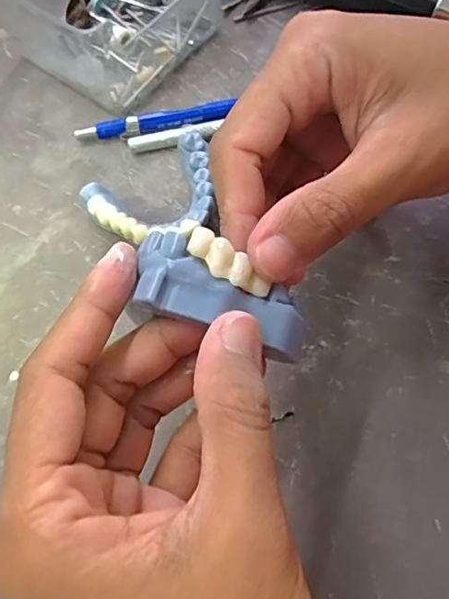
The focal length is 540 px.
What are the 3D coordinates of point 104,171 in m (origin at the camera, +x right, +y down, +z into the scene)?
(-0.060, -0.065, 0.271)

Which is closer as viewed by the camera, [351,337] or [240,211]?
[240,211]

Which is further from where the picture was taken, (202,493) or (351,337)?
(351,337)

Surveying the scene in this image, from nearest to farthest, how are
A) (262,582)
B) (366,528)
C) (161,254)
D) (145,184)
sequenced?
(262,582)
(161,254)
(366,528)
(145,184)

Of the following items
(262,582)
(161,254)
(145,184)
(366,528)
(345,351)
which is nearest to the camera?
(262,582)

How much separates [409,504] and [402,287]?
0.286ft

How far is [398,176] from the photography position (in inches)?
6.16

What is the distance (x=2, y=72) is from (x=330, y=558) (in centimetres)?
29.4

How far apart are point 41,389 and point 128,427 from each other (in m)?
0.040

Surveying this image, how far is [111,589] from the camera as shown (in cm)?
12.7

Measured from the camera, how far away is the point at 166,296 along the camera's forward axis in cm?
15.9

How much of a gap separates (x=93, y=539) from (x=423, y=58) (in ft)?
0.525

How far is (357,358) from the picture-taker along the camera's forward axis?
22.6 centimetres

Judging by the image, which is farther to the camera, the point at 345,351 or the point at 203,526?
the point at 345,351

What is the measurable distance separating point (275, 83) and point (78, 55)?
0.173 meters

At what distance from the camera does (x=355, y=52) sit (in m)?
0.160

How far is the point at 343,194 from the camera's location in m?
0.157

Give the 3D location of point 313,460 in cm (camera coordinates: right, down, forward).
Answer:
(3.5, 6.1, 21.3)

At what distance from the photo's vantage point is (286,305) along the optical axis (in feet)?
0.552

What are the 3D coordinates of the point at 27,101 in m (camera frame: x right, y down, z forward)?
(-0.107, -0.110, 0.292)

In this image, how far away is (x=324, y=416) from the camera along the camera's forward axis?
219mm

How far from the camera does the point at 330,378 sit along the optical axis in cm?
22.4

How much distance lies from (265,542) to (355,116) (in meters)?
0.124
